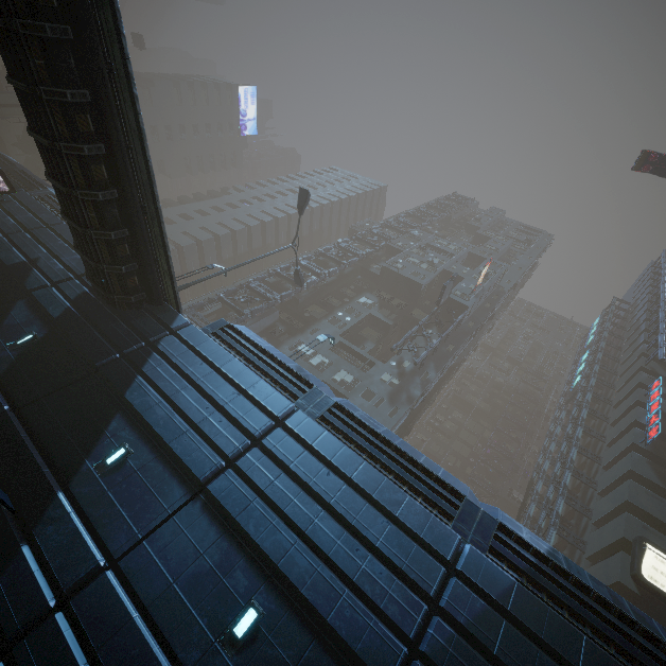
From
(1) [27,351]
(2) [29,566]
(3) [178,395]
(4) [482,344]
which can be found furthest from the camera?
(4) [482,344]

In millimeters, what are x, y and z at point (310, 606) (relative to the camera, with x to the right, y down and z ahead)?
(-490, 5903, 7364)

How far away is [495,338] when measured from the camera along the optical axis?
3086 inches

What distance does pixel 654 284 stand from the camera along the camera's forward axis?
157ft

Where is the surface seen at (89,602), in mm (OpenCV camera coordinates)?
(-4958, 5499, 6971)

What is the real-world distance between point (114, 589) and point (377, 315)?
35.1 m

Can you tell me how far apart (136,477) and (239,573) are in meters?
3.77

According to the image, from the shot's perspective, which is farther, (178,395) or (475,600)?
(178,395)

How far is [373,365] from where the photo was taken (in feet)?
112

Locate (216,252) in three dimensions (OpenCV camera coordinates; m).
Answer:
(-18.31, -12.66, 53.64)

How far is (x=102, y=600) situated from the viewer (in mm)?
7016

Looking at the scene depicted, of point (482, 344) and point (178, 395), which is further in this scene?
point (482, 344)

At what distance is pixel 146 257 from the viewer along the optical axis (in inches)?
509

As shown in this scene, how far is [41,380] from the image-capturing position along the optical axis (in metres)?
11.2

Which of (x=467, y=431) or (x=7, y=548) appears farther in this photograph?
(x=467, y=431)

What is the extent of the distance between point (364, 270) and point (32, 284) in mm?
36164

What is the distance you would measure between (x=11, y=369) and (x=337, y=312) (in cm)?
3055

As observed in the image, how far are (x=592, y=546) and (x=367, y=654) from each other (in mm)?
25376

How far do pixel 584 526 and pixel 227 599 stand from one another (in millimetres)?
29981

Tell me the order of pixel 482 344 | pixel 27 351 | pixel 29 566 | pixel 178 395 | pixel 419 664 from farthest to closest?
pixel 482 344 > pixel 27 351 > pixel 178 395 > pixel 29 566 > pixel 419 664

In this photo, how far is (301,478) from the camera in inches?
372

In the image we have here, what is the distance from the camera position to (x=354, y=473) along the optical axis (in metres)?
9.73

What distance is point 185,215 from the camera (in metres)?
55.8
